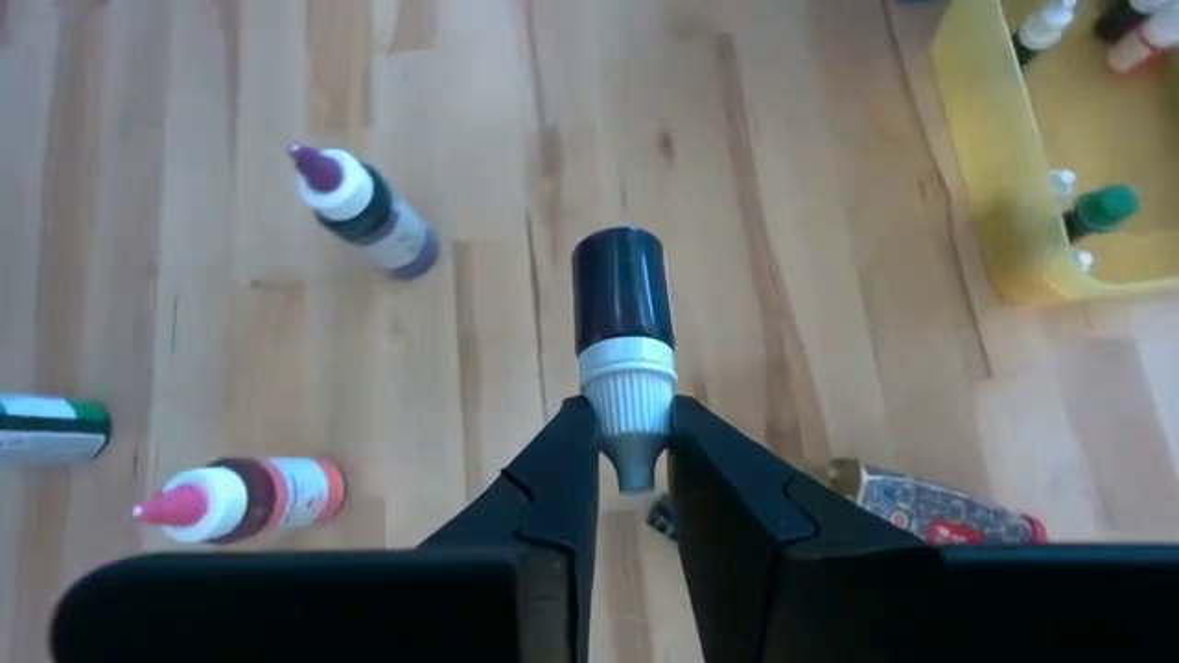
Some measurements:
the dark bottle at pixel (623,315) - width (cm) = 1.7
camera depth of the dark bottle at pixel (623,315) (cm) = 10.9
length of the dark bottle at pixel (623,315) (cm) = 5.0
